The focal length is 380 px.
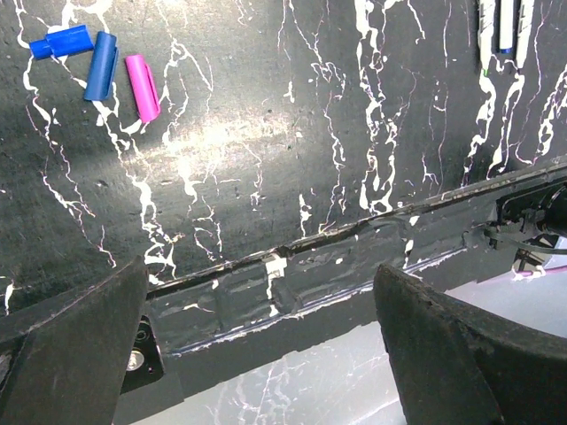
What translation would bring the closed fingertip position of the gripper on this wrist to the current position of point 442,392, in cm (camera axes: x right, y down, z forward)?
(4.7, 2.2, -5.8)

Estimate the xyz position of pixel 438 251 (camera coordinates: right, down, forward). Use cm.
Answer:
(17.9, 4.5, 45.1)

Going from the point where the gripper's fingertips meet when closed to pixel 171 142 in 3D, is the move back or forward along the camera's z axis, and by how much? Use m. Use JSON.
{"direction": "forward", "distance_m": 0.124}

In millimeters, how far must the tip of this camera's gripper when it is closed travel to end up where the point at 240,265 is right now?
196

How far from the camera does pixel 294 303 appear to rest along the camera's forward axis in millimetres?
381

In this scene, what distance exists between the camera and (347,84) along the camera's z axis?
32.0 cm

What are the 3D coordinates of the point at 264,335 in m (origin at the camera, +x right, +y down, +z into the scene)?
(-0.019, 0.121, 0.378)

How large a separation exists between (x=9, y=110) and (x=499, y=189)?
18.93 inches

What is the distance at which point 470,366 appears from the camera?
7.9 cm

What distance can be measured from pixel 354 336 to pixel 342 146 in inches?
8.83

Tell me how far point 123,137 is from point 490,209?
414 mm

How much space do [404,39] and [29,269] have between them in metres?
0.34

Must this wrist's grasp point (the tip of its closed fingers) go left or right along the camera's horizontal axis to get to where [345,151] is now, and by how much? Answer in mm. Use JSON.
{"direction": "right", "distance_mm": 64}

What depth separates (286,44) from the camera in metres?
0.28

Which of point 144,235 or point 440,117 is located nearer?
point 144,235

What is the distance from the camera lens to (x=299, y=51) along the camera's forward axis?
0.957 ft

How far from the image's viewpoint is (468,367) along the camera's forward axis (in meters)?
0.08

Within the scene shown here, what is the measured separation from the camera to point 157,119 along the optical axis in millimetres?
263

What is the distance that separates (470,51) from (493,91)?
2.17 inches

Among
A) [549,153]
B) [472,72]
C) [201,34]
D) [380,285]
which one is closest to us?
[380,285]

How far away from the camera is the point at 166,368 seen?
34.1 cm

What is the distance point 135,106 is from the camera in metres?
0.25

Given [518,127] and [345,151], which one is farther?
[518,127]

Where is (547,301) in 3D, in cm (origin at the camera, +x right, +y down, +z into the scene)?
(40.9, 13.8, 60.8)

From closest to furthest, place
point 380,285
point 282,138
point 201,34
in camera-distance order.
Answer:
point 380,285 < point 201,34 < point 282,138

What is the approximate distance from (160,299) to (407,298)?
25.4 cm

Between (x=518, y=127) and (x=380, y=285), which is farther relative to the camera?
(x=518, y=127)
